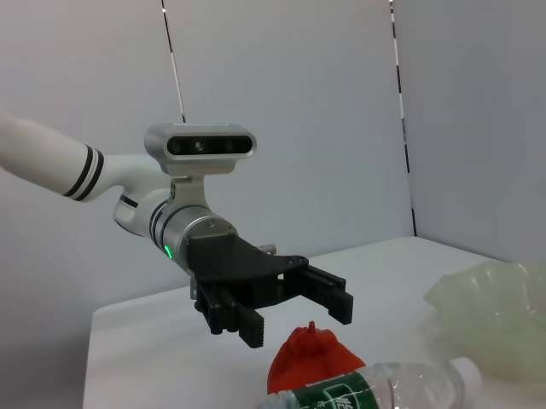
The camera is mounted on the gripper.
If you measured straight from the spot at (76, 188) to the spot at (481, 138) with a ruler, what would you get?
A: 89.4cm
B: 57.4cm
B
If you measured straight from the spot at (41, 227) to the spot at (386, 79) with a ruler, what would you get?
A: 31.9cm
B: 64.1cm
B
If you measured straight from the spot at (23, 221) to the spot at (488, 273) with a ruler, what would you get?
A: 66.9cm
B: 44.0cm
A
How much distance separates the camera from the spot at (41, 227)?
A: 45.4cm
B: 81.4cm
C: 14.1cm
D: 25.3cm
B
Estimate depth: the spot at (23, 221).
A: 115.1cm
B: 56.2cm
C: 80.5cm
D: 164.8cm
C
